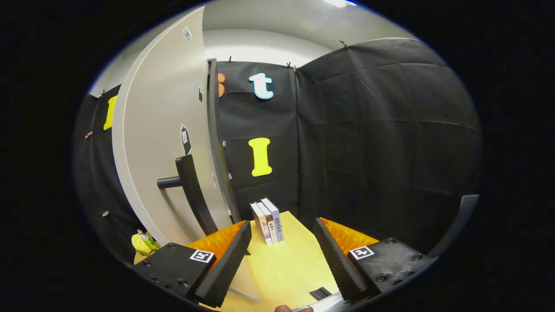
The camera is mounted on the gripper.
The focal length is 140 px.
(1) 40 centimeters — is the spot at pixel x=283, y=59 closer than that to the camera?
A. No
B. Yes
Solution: A. No
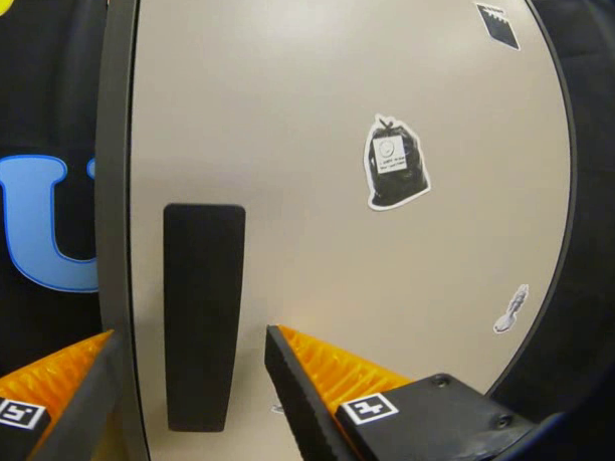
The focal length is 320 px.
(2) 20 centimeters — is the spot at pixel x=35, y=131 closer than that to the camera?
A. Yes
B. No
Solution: B. No
